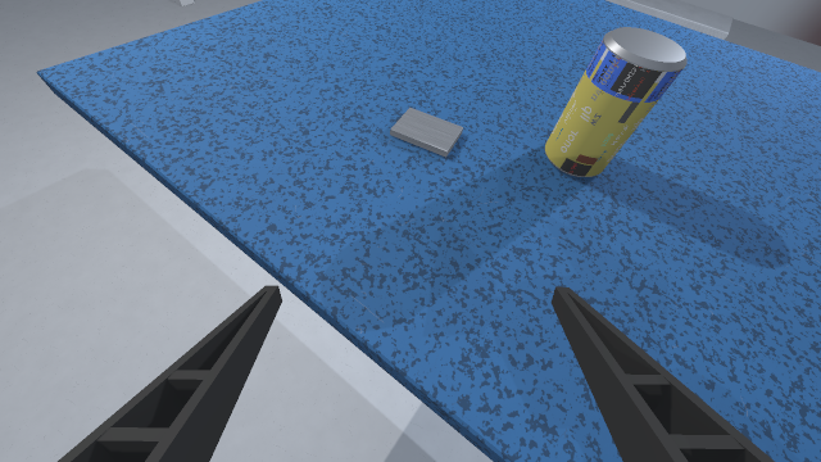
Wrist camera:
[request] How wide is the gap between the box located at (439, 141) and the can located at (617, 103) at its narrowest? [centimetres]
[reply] 9.3 centimetres
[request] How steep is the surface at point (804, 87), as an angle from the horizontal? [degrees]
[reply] 0 deg
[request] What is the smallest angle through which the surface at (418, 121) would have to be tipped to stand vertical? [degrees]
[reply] 90 deg
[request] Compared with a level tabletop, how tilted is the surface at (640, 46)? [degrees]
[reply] 0 deg
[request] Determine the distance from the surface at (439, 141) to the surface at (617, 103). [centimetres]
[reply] 16.0 centimetres
